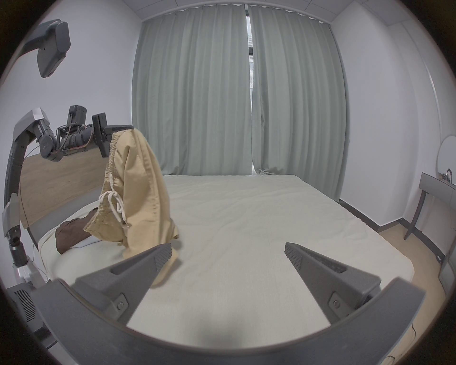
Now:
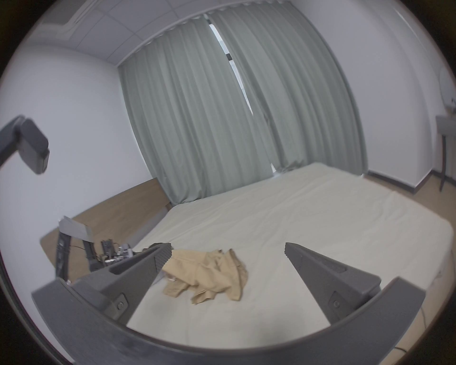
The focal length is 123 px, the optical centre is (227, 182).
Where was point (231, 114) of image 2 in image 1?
[231, 104]
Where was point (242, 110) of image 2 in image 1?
[243, 103]
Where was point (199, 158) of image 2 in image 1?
[186, 135]
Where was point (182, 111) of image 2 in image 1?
[186, 84]
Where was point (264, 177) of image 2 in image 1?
[242, 173]
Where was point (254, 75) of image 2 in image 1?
[266, 77]
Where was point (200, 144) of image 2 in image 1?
[192, 121]
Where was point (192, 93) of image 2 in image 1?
[202, 71]
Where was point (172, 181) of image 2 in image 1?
[152, 149]
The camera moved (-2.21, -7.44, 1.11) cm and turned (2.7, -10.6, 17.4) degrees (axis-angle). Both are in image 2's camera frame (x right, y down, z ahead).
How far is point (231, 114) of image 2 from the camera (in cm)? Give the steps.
In image 1: (231, 104)
Lens distortion: too large to triangulate
Depth by eye ≈ 124.1 cm
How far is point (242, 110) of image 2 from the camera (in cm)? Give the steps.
In image 1: (243, 103)
Lens distortion: too large to triangulate
Depth by eye ≈ 121.2 cm
